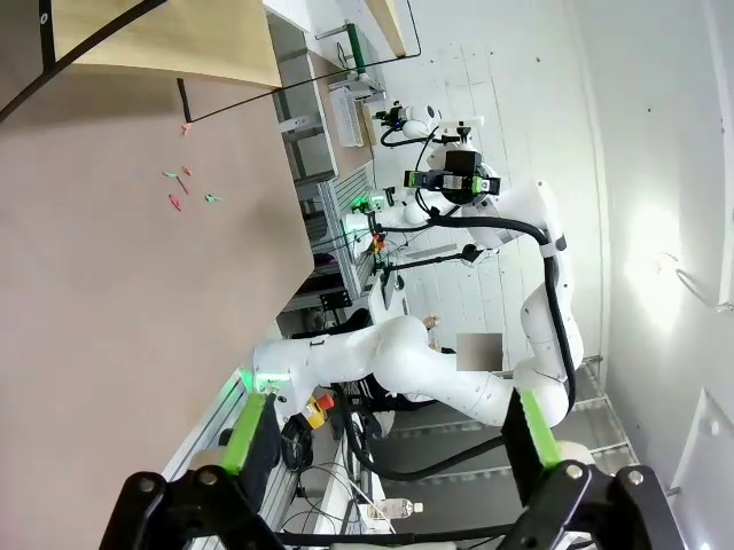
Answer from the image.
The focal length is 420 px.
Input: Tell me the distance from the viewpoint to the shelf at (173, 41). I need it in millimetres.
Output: The shelf at (173, 41) sits about 284 mm away.
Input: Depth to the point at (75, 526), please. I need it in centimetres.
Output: Maybe 26.2 cm.
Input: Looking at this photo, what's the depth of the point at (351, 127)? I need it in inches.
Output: The point at (351, 127) sits about 74.8 in away.
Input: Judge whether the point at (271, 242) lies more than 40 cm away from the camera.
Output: yes
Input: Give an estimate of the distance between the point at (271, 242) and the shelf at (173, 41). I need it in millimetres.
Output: Best guess: 546 mm.
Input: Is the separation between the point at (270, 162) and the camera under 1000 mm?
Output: yes
